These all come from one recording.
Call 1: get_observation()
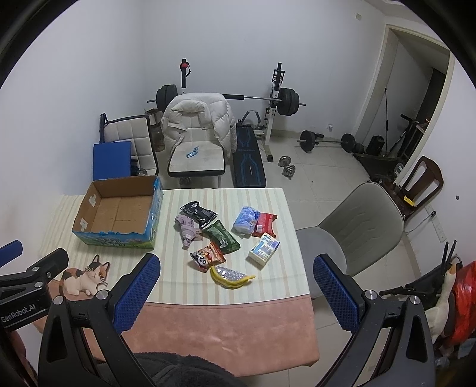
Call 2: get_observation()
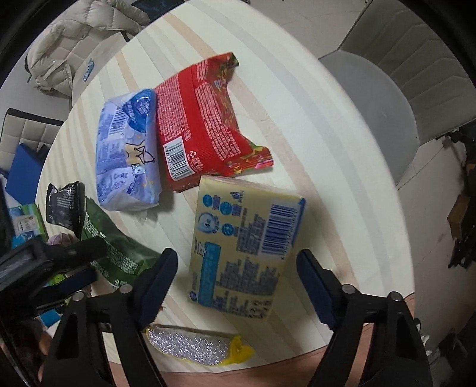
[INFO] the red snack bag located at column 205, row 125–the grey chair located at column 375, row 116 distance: 0.50 metres
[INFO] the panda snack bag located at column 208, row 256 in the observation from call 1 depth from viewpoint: 0.56 metres
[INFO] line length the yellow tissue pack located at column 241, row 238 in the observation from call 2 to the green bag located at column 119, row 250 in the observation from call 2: 0.12 metres
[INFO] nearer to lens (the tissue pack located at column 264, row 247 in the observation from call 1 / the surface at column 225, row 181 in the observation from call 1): the tissue pack located at column 264, row 247 in the observation from call 1
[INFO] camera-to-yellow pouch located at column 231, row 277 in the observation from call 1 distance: 0.53 metres
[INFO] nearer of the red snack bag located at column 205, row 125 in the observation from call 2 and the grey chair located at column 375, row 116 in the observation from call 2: the red snack bag
